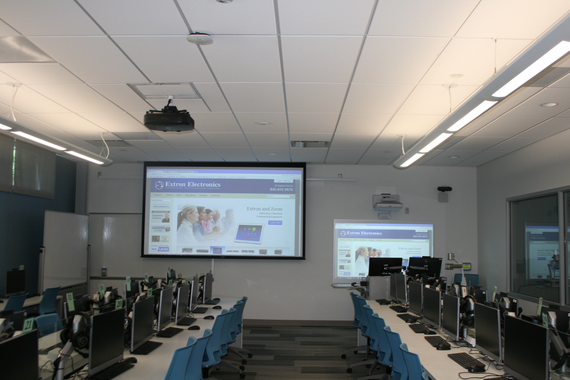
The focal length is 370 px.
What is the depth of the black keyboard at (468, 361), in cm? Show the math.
Opposite edges: (447, 355), (484, 366)
Real span ≈ 31.9 cm
Apparent span = sqrt((484 - 447)^2 + (366 - 355)^2) = 39 px
Distance from the camera = focal length * real span / apparent span = 370 * 31.9 / 39 = 302.6 cm
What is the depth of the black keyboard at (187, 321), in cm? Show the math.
Opposite edges: (176, 324), (196, 318)
Real span ≈ 23.9 cm
Apparent span = sqrt((196 - 176)^2 + (324 - 318)^2) = 21 px
Distance from the camera = focal length * real span / apparent span = 370 * 23.9 / 21 = 421.1 cm
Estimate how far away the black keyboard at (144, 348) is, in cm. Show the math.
Opposite edges: (130, 352), (162, 343)
Real span ≈ 29.4 cm
Apparent span = sqrt((162 - 130)^2 + (352 - 343)^2) = 33 px
Distance from the camera = focal length * real span / apparent span = 370 * 29.4 / 33 = 329.6 cm
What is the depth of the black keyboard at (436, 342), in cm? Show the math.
Opposite edges: (427, 341), (446, 340)
Real span ≈ 18.9 cm
Apparent span = sqrt((446 - 427)^2 + (341 - 340)^2) = 19 px
Distance from the camera = focal length * real span / apparent span = 370 * 18.9 / 19 = 368.1 cm
